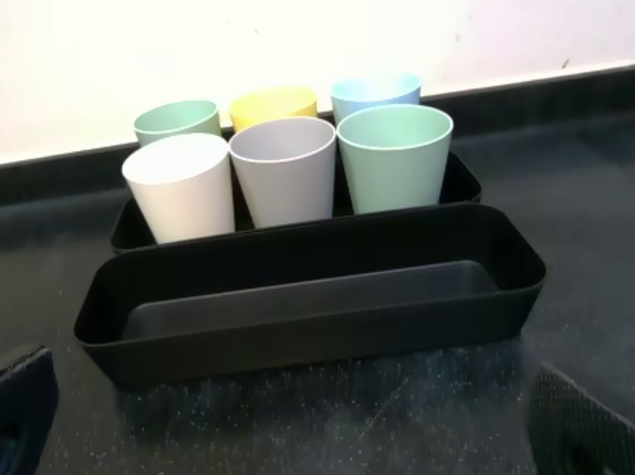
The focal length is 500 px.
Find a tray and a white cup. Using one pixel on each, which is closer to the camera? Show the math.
Tray: at (403, 281), depth: about 32.6 cm
White cup: at (192, 155), depth: about 36.1 cm
Depths: 32.6 < 36.1
Closer to the camera: tray
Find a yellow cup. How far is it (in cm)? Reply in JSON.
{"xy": [273, 103], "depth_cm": 41.7}
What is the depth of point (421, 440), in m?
0.23
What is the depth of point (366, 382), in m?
0.27
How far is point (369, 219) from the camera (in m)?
0.32
